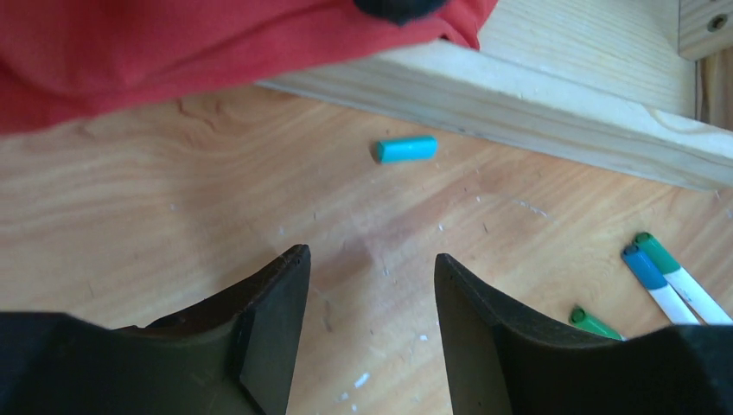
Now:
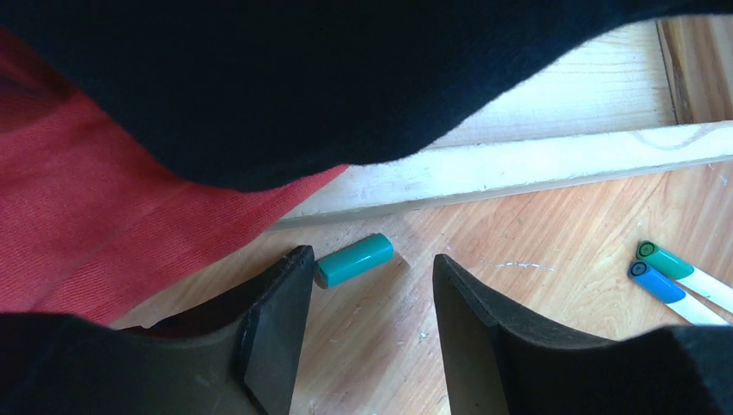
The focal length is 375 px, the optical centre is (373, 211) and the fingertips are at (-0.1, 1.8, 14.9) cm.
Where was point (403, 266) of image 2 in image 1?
[438, 169]
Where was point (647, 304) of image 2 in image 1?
[632, 285]
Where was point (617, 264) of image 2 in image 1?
[614, 243]
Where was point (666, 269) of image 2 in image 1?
[656, 258]
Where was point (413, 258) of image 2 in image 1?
[447, 169]
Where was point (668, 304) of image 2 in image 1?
[650, 291]
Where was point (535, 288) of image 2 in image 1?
[539, 231]
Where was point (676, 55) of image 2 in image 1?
[706, 91]
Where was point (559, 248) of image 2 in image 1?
[567, 209]
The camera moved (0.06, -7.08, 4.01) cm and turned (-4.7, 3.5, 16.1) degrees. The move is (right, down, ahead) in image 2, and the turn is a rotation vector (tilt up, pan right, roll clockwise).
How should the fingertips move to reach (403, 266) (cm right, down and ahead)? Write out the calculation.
Same point in image 1: (438, 169)
Lens distortion: small
With the camera's turn undone = (438, 169) rotated by (4.7, -3.5, -16.1) degrees = (397, 125)
Disparity in y = 125 - 266 = -141 px
Pixels from centre = 125 - 211 = -86 px
Depth = (focal length × move down - pixels from centre × move ahead) / disparity = (375 × (-7.08) - (-86) × 4.01) / (-141) = (-2655 - (-344.86)) / (-141) = -2310.14 / (-141) = 16.4 cm
Right of the camera = (x - centre x) × depth / focal length = (403 - 373) × 16.4 / 375 = 1.3 cm
Down from the camera = (y - centre y) × depth / focal length = (266 - 211) × 16.4 / 375 = 2.4 cm
From the fingertips = (right, down, depth) - fingertips = (1.3, 2.4, 16.4) - (-0.1, 1.8, 14.9) = (1.4, 0.6, 1.5) cm
Between the fingers? maybe
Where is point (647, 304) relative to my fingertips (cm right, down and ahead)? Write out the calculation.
Same point in image 1: (632, 285)
Lens distortion: small
With the camera's turn undone = (632, 285) rotated by (4.7, -3.5, -16.1) degrees = (604, 184)
Disparity in y = 184 - 304 = -120 px
Pixels from centre = 184 - 211 = -27 px
Depth = (focal length × move down - pixels from centre × move ahead) / disparity = (375 × (-7.08) - (-27) × 4.01) / (-120) = (-2655 - (-108.27)) / (-120) = -2546.73 / (-120) = 21.2 cm
Right of the camera ≈ 15.8 cm
Down from the camera ≈ 5.4 cm
From the fingertips = (right, down, depth) - fingertips = (15.8, 5.4, 21.2) - (-0.1, 1.8, 14.9) = (15.9, 3.6, 6.3) cm
Between the fingers? no
